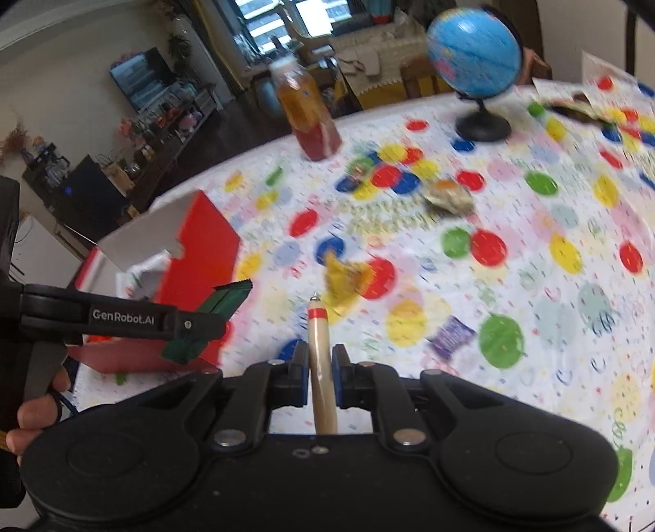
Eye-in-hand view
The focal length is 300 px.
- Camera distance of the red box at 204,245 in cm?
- approximately 35.7 cm
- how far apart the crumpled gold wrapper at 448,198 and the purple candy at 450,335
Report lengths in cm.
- approximately 15.3 cm
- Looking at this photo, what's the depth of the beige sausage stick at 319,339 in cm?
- approximately 13.7 cm
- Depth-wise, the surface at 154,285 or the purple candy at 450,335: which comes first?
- the purple candy at 450,335
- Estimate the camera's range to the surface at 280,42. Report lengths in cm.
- approximately 314.8 cm
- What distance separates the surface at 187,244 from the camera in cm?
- approximately 32.7 cm
